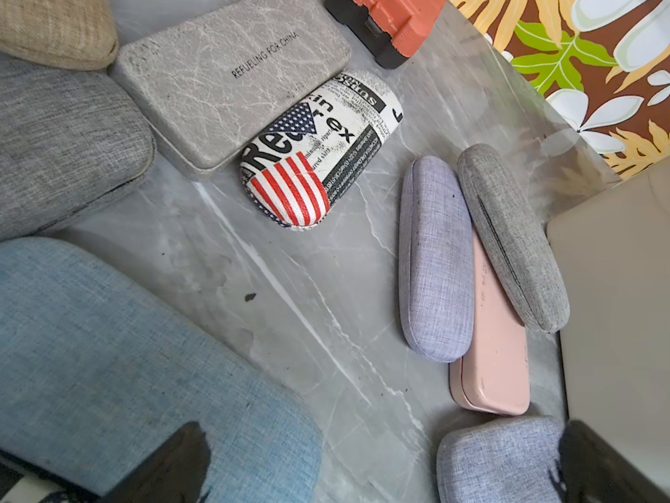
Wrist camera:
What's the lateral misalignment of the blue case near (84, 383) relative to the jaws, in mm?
My estimate is 103 mm to the left.
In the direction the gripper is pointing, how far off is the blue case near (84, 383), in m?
Still 0.031 m.
